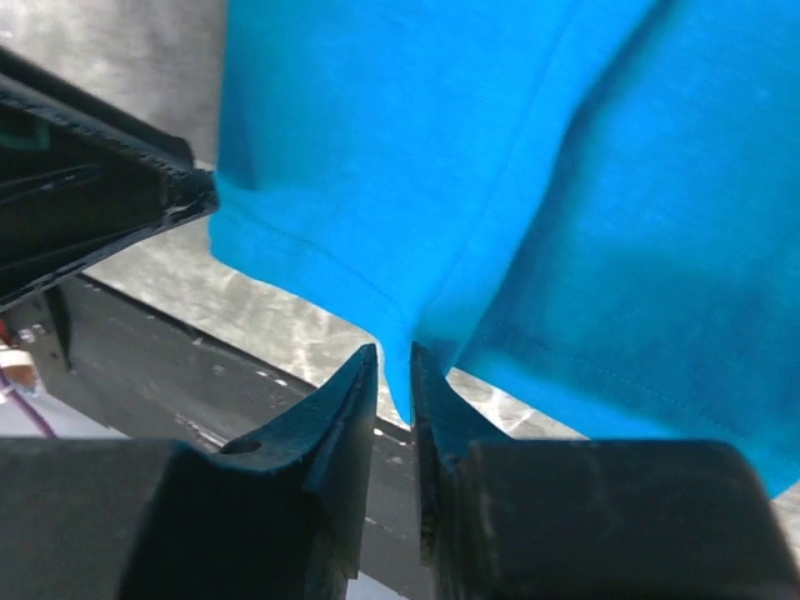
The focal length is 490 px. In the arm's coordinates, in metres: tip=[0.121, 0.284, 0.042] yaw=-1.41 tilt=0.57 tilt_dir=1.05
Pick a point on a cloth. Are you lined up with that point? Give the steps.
Cloth: at (540, 190)
Going straight down, the gripper lands at: (424, 321)
Gap right in the image ≈ 0.032 m
Gap up in the image ≈ 0.048 m
Image right, in the arm's axes = (cos(yaw), sin(yaw)) = (cos(-1.41), sin(-1.41)) = (0.160, -0.987)
Image up, in the arm's axes = (-sin(yaw), cos(yaw)) = (0.987, 0.160)
Move = gap right * image right + gap up * image up = 0.032 * (0.160, -0.987) + 0.048 * (0.987, 0.160) = (0.052, -0.024) m
New position = tip + move = (0.121, 0.284) + (0.052, -0.024) = (0.173, 0.260) m
Distance to move = sqrt(0.052^2 + (-0.024)^2) = 0.057 m
Lined up (within 0.02 m)? 0.057 >= 0.02, so no
